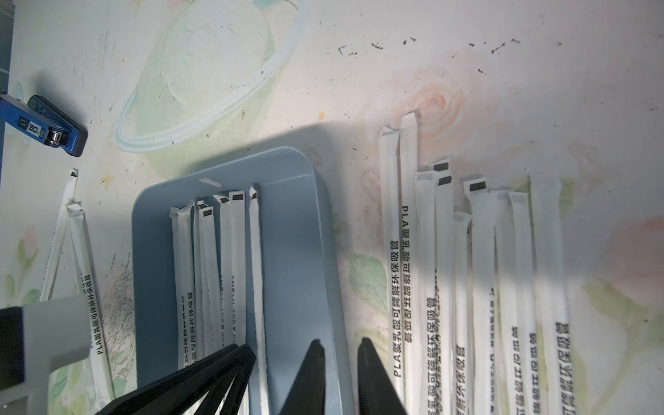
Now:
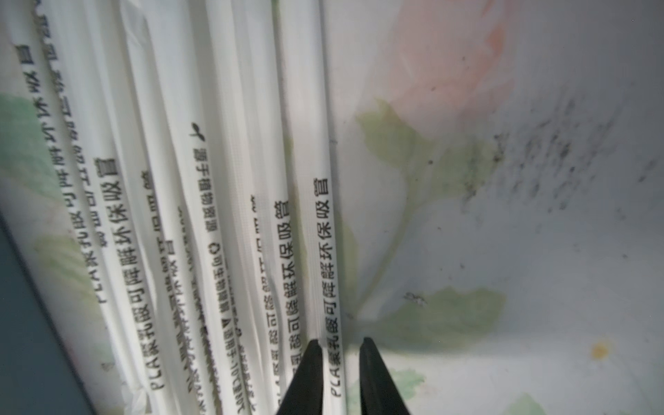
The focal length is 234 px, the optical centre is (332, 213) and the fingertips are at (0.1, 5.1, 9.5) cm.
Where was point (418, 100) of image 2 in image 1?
[631, 282]
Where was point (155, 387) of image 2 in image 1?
out of view
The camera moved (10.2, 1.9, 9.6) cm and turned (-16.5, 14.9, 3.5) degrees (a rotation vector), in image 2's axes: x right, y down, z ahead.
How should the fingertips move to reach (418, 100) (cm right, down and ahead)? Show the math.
Same point in image 1: (631, 282)
Lens distortion: small, but non-square pixels can throw off triangulation
Depth by eye ≈ 8.1 cm
Right of the camera ≈ 3.0 cm
Down from the camera ≈ -3.6 cm
From the fingertips = (right, down, depth) - fingertips = (3.0, -3.6, 8.1) - (0.1, 5.1, 9.5) = (2.9, -8.7, -1.4) cm
Would closing now pinch that exact spot? no
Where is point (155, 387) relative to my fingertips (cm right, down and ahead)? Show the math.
Same point in image 1: out of view, so can't triangulate
Depth by eye ≈ 9.9 cm
Right of the camera ≈ -7.6 cm
Down from the camera ≈ 6.9 cm
From the fingertips = (right, down, depth) - fingertips = (-7.6, 6.9, 9.9) - (0.1, 5.1, 9.5) = (-7.7, 1.8, 0.4) cm
Would closing now pinch that exact spot? no
